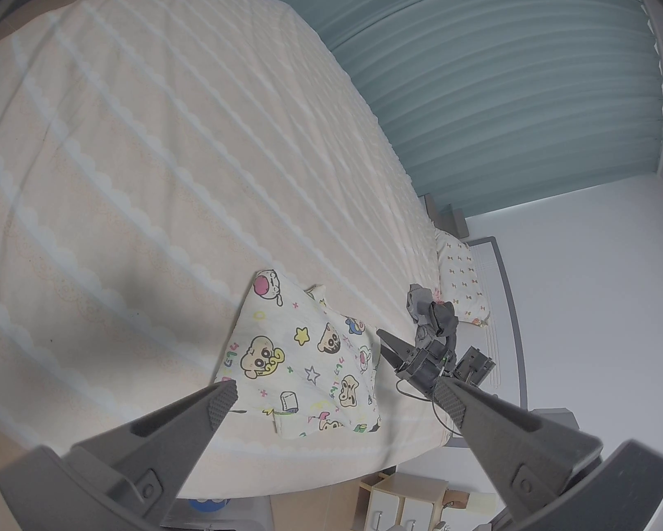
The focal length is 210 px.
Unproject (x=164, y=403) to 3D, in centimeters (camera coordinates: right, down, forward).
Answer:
(-15.7, 12.6, 14.3)

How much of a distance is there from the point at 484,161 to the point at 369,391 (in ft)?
5.726

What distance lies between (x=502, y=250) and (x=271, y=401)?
1.854 metres

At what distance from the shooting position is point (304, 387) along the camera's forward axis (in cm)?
22.2

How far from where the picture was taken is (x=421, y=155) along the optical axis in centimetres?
138.6

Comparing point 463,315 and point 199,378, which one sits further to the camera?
point 463,315

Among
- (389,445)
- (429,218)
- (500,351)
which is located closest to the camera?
(389,445)

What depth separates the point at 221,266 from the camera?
9.18 inches

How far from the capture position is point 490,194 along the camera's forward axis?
1.507 metres

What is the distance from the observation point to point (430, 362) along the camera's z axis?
1.141 feet

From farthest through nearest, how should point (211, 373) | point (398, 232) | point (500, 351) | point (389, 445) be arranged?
point (500, 351) → point (398, 232) → point (389, 445) → point (211, 373)

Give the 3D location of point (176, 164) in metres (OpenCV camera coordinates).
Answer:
(-0.183, -0.122, 0.206)

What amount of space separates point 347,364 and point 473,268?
148.4 centimetres

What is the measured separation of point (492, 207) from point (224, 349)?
218.1 cm

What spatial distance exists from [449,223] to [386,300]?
1.520 metres

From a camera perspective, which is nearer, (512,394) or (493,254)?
(512,394)

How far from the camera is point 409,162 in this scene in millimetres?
1453

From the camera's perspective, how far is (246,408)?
18.9 centimetres

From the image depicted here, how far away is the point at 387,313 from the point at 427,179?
1.424m

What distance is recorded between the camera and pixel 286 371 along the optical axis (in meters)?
0.213

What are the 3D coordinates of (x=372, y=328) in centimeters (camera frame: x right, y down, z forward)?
(9.1, 14.1, 46.2)

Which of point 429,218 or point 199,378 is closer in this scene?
point 199,378

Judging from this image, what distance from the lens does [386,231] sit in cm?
67.2
